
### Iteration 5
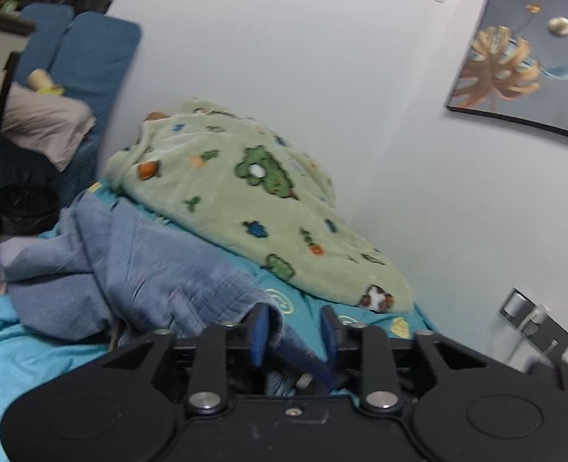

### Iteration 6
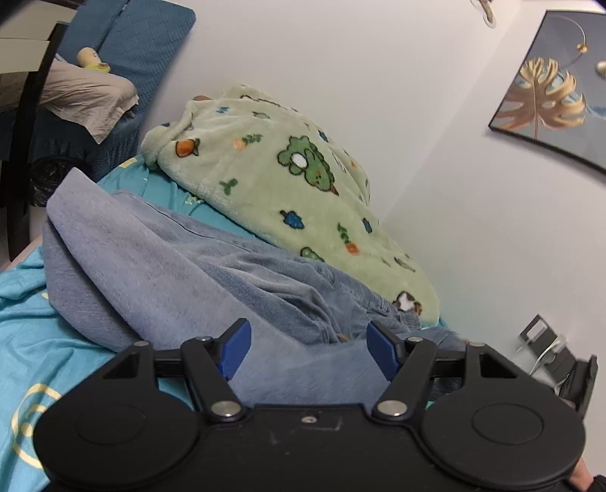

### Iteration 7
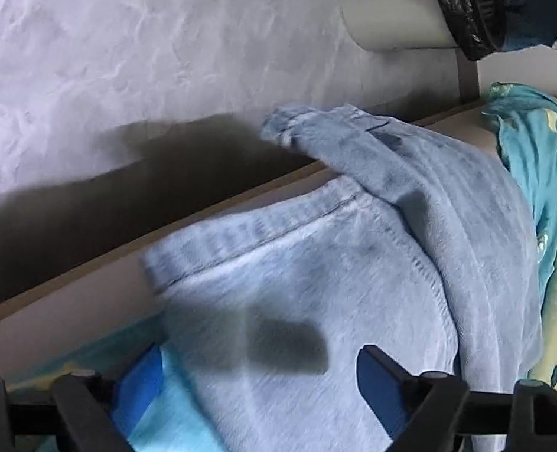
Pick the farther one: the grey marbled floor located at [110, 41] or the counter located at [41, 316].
The grey marbled floor
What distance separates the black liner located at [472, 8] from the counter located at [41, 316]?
693 mm
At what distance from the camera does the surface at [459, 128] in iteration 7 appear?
469 mm
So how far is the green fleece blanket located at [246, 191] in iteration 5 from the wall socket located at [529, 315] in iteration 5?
782 mm
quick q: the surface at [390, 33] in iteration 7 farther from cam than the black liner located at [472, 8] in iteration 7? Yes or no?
Yes
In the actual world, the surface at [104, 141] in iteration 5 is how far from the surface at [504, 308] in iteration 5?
1517 mm
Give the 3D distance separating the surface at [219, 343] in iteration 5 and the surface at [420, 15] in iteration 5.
1646 mm
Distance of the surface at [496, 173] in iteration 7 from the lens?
359 mm
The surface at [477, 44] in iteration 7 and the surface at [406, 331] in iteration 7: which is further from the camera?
The surface at [477, 44] in iteration 7
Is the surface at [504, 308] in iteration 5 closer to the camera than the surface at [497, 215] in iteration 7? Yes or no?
No
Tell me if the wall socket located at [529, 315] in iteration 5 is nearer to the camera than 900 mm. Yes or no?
Yes
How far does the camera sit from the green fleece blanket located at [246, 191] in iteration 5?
711 mm
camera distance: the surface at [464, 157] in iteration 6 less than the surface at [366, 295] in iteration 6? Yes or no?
No
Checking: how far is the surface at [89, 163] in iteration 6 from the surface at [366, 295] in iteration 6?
852 mm
